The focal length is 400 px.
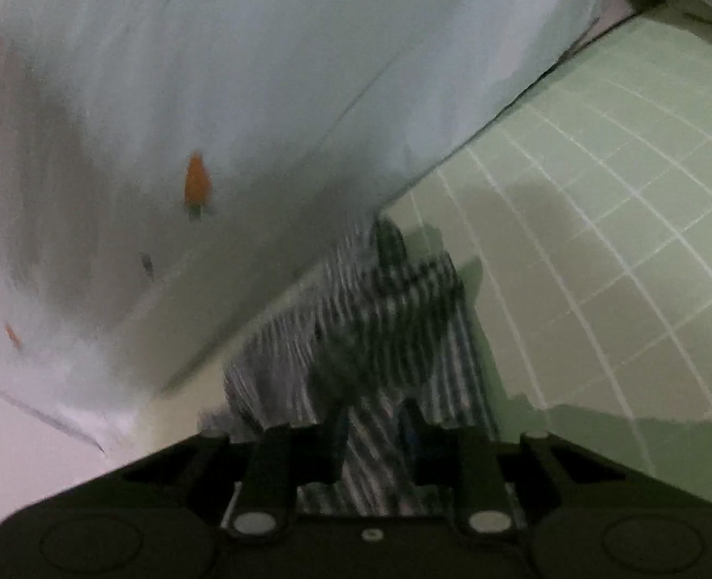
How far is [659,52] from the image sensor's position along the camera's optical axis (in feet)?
0.72

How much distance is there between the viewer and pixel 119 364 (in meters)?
0.52

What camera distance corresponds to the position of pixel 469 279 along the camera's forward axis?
0.847ft

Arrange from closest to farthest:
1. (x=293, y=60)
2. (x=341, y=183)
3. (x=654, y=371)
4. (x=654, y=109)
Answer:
(x=654, y=371) → (x=654, y=109) → (x=293, y=60) → (x=341, y=183)

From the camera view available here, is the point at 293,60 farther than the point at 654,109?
Yes

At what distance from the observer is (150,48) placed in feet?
0.80

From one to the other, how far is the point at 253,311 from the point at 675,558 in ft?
1.49

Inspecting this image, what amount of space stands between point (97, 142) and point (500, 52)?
36.7 centimetres

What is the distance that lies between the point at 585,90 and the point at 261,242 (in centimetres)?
33.7

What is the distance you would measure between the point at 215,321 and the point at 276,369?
0.22 m

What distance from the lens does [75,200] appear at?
0.32 metres

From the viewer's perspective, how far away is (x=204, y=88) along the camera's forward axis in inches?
10.96

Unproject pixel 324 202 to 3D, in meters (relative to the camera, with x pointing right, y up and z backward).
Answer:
(-0.030, 0.084, -0.380)

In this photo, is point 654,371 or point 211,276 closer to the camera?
point 654,371

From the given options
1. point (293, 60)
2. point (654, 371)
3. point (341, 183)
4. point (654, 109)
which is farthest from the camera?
point (341, 183)

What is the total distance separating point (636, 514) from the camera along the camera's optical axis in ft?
0.14

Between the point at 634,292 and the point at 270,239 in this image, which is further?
the point at 270,239

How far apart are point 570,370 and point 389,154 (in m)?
0.26

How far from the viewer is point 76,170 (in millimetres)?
301

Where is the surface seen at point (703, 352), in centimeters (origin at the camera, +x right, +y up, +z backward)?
(14.8, -2.5, -12.2)

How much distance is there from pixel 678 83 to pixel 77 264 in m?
0.59

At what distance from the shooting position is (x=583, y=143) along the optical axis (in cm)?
24.2

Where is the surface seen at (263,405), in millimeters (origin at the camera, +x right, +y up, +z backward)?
(-65, -80, -266)
